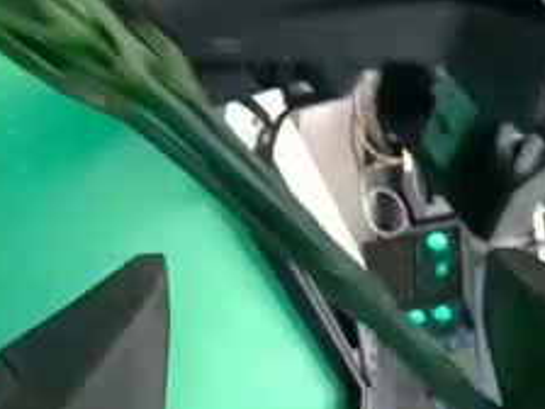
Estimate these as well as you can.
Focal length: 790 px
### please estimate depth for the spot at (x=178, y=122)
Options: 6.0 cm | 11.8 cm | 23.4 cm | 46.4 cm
11.8 cm

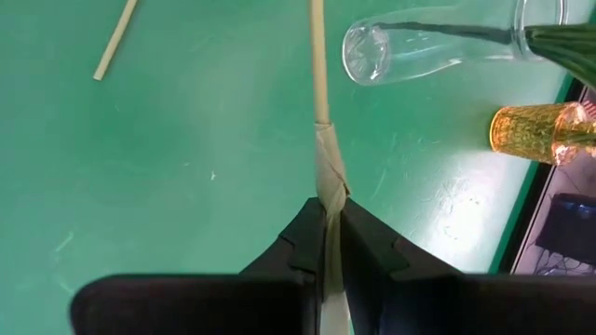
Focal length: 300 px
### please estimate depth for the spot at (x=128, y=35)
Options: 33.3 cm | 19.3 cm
19.3 cm

